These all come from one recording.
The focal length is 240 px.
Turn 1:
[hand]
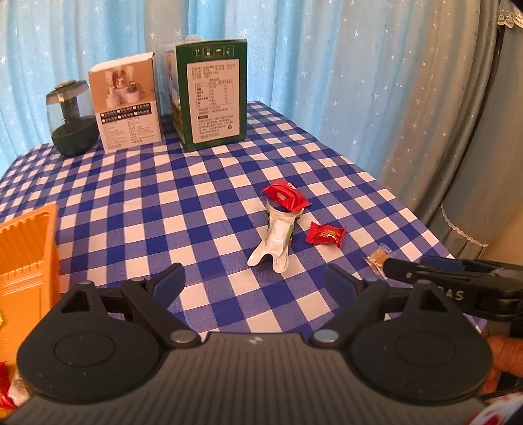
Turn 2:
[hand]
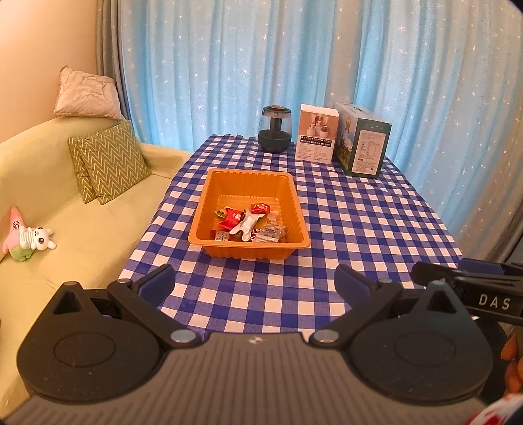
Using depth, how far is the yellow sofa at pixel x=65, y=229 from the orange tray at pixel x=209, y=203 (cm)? 92.1 centimetres
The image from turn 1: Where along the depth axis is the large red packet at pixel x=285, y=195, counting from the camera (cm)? 33.5 centimetres
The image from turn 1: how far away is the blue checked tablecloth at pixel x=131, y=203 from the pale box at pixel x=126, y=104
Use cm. 22.0 centimetres
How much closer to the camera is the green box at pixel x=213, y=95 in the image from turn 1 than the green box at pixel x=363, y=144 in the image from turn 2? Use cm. 32.0 centimetres
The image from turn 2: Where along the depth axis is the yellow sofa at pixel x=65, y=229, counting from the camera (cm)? 93.0 centimetres
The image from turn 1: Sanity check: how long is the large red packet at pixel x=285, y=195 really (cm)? 5.7 centimetres
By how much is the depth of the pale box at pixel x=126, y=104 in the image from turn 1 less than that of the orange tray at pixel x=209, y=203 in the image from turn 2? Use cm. 13.5 centimetres
